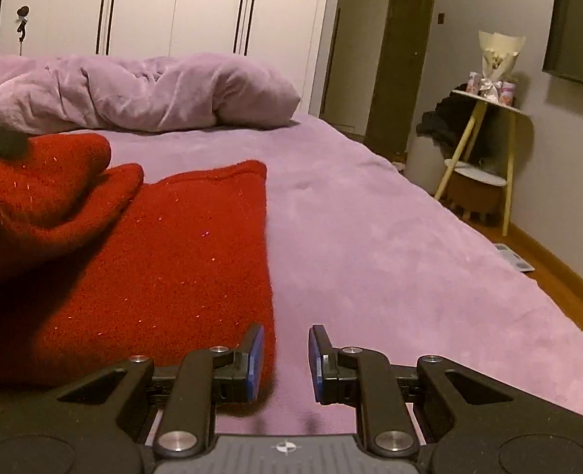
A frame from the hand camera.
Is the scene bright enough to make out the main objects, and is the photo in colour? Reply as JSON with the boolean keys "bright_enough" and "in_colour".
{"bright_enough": true, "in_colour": true}

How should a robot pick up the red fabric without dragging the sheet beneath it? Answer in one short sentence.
Pinch a raised fold or edge of the red fabric and lift it straight up before moving it.

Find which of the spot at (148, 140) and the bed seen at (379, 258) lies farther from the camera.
spot at (148, 140)

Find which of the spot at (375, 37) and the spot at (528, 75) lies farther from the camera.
spot at (375, 37)

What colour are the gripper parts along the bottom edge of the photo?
Black

